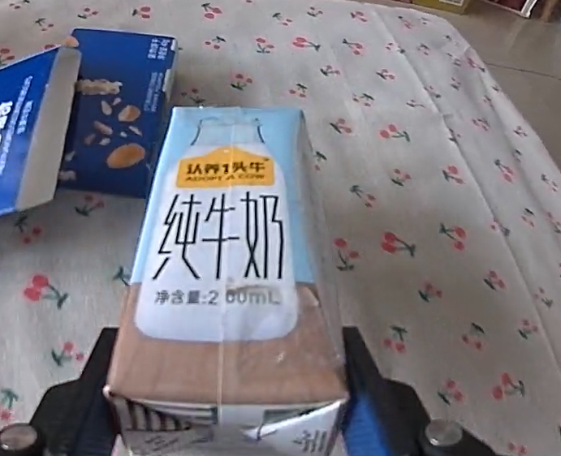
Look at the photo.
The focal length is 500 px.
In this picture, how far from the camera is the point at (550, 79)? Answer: about 109.8 centimetres
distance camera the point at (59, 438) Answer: about 7.2 centimetres
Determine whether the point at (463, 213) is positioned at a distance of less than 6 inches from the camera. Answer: no
